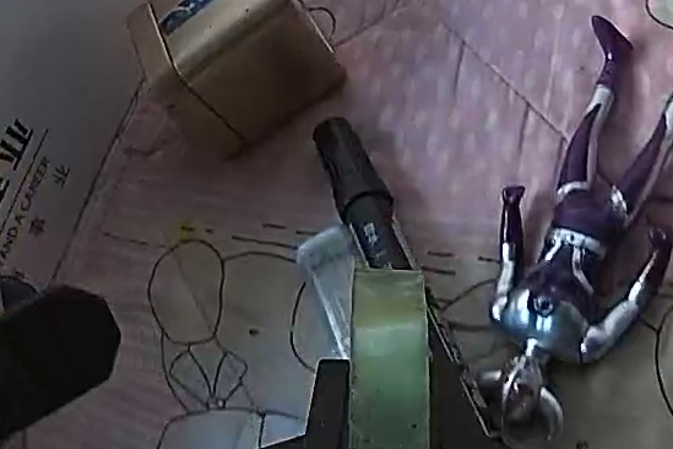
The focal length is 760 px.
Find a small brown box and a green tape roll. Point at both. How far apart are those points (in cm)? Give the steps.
Small brown box: at (231, 50), depth ≈ 21.9 cm
Green tape roll: at (386, 299), depth ≈ 10.9 cm
Gap across the image ≈ 7.3 cm
Depth gap = 21.9 − 10.9 = 11.0 cm
Straight-line distance = √(gap across the image² + depth gap²) = √(7.3² + 11.0²) = 13.2 cm
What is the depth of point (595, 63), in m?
0.22
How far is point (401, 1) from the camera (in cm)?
25.6
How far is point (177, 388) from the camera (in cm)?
22.3
